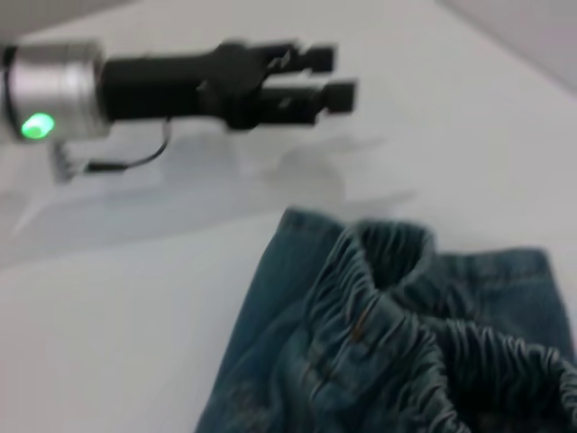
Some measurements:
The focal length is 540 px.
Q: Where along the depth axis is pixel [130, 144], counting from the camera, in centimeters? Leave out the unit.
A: 48.2
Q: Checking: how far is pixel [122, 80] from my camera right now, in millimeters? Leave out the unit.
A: 336
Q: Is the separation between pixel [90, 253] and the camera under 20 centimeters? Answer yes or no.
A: no
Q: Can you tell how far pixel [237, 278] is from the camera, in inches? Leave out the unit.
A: 14.4
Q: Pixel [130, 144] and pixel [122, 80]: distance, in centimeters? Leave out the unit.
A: 15.2
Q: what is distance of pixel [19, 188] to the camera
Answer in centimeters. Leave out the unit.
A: 46.0
